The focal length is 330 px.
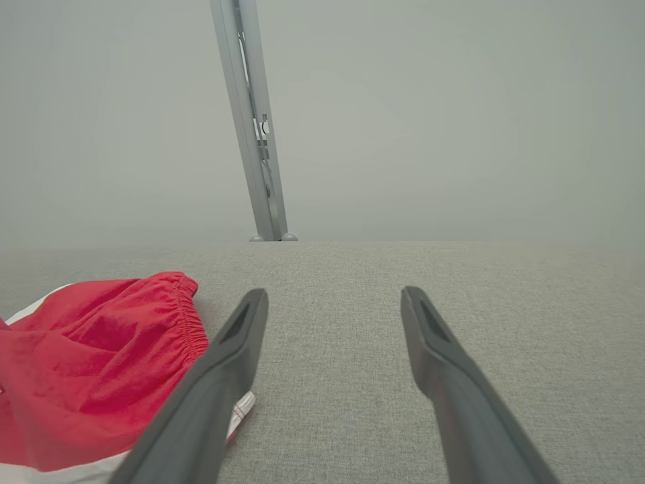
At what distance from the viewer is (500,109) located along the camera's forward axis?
60.5cm

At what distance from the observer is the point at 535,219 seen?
0.68m

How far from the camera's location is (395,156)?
675 millimetres

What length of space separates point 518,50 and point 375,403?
62.1 cm

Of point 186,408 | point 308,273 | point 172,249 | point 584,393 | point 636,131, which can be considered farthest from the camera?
point 636,131

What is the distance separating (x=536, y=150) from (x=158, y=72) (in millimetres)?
737

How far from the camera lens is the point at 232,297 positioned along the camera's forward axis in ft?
1.14

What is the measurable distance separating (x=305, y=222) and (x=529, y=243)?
467 mm

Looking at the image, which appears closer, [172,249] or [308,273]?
[308,273]

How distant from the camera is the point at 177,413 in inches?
2.44

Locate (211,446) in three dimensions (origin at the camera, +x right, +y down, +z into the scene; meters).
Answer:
(-0.022, 0.040, 0.062)

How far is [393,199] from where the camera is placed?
71.6 centimetres

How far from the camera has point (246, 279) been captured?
1.252 ft

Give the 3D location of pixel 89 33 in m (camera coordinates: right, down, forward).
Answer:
(-0.441, -0.394, 0.646)

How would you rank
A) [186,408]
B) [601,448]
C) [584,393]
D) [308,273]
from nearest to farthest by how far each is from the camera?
[186,408]
[601,448]
[584,393]
[308,273]

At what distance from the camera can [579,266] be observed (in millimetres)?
382

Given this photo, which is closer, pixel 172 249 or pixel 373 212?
pixel 172 249

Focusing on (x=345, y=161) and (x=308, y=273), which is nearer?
(x=308, y=273)

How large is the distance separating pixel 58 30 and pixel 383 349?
2.744ft

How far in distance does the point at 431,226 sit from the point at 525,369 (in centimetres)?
50.7

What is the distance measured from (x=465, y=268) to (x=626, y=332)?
0.516ft

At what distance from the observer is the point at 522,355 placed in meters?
0.26

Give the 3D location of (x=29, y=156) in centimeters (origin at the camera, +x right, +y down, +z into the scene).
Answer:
(-68.4, -19.9, 78.3)
